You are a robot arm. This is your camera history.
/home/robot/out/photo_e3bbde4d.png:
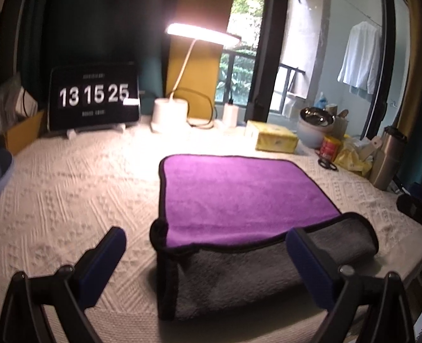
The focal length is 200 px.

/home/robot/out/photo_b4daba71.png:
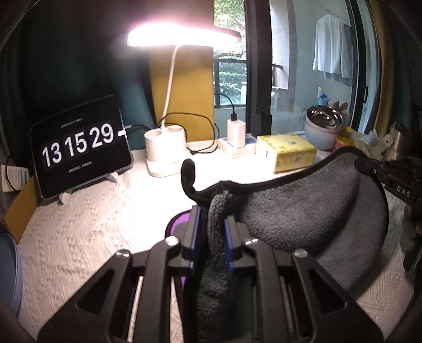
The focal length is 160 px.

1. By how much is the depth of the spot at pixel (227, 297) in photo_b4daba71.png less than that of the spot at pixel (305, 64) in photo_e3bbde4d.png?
192.1 cm
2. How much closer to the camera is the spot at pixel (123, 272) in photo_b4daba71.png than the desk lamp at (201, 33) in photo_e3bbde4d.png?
26.3 cm
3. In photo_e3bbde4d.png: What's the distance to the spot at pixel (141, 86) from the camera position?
48.4 cm
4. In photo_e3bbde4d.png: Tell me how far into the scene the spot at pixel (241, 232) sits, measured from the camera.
21.8 cm
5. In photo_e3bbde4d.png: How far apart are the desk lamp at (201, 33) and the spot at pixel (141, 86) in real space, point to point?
24.7 cm
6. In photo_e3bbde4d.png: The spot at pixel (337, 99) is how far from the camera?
210.9 cm
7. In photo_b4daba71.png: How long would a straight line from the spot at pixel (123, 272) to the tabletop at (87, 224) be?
22.5 cm
